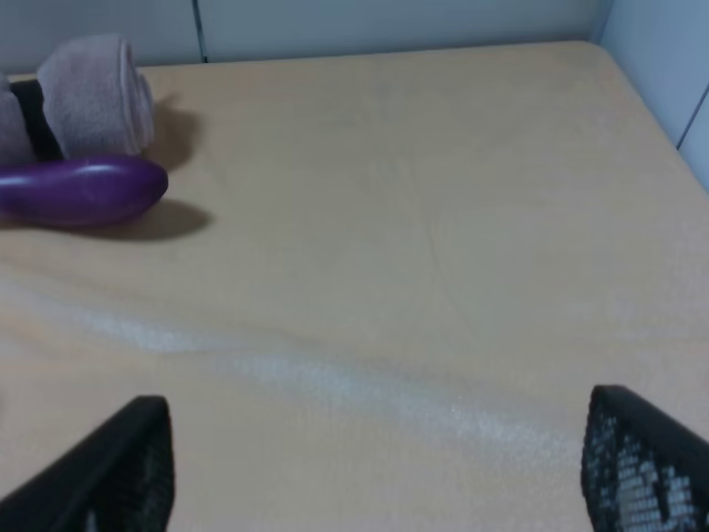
the spot at (x=290, y=44) distance from lens - 27 inches
farther of the spot at (x=434, y=30) and the spot at (x=543, y=503) - the spot at (x=434, y=30)
true distance the spot at (x=304, y=470) to the spot at (x=434, y=30) - 19 inches
camera-to-spot at (x=304, y=470) distance - 15 inches
the spot at (x=206, y=125) depth (from camera) - 24 inches
depth of the spot at (x=542, y=58) - 27 inches
